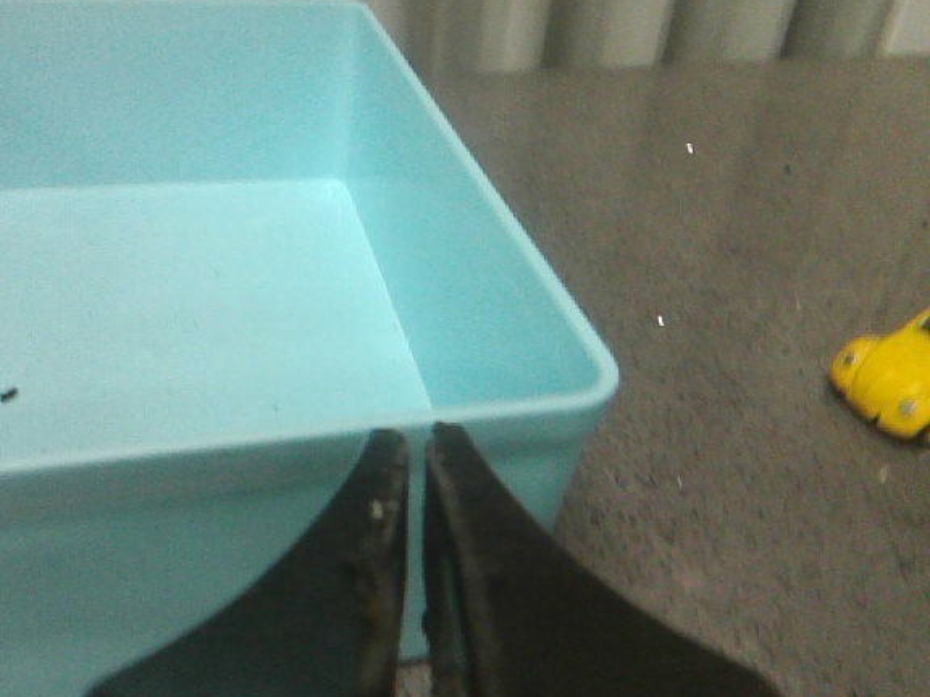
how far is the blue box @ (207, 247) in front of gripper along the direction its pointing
approx. 28.3 centimetres
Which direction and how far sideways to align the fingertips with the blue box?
9.8 centimetres to the left
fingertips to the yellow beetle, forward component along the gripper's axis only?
approx. 20.3 centimetres
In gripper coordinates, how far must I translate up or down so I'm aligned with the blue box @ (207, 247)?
4.4 centimetres down
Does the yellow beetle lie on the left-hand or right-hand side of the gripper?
right
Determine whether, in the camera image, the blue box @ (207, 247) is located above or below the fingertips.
above
